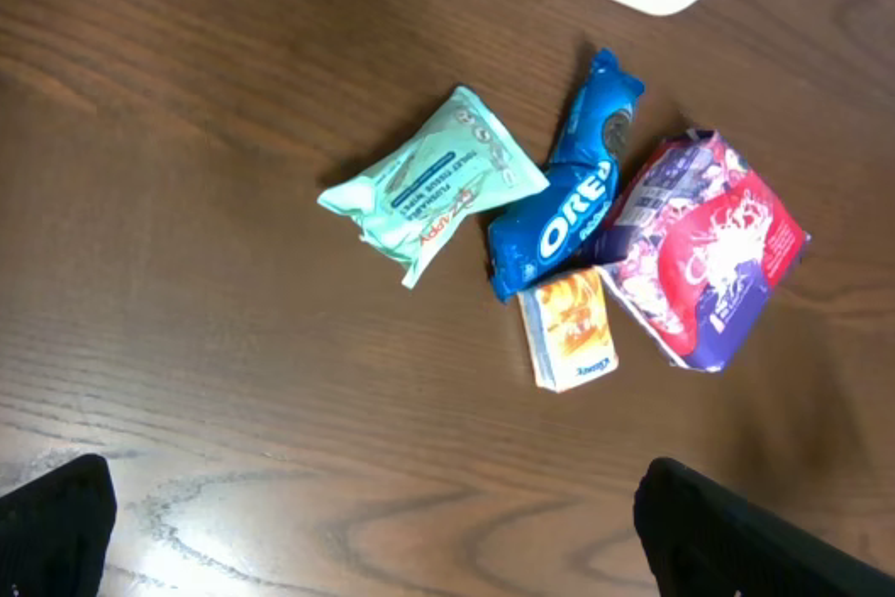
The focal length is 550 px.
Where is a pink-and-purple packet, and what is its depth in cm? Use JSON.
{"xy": [700, 241], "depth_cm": 35.4}
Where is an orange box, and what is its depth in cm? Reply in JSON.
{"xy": [573, 351], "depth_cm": 36.4}
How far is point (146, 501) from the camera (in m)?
0.316
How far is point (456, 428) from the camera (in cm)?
37.4
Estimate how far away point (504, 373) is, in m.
0.384
